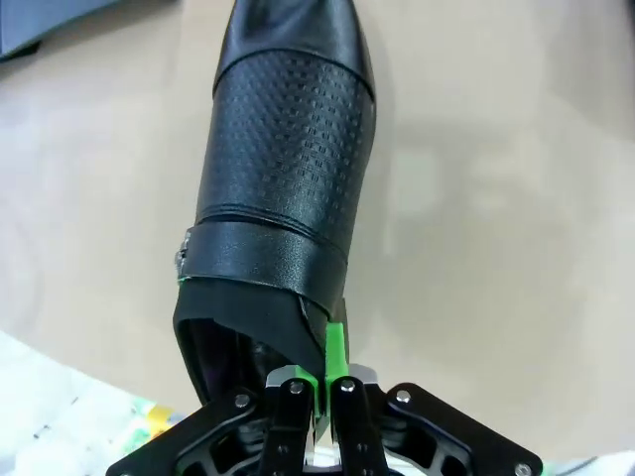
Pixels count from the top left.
**Range to the spot at <473, 107> in inches?**
roughly 8.6 inches

**Range to the spot at <554, 189> in inches?**
roughly 8.5 inches

**Range to the spot at <147, 406> in inches?**
roughly 21.3 inches

**Range to the spot at <302, 125> in inches?**
roughly 4.8 inches

**Range to the spot at <357, 171> in inches?**
roughly 5.3 inches

**Range to the spot at <474, 459> in inches?**
roughly 2.8 inches

**Depth reading at the spot at <362, 297> in inches?**
roughly 10.4 inches

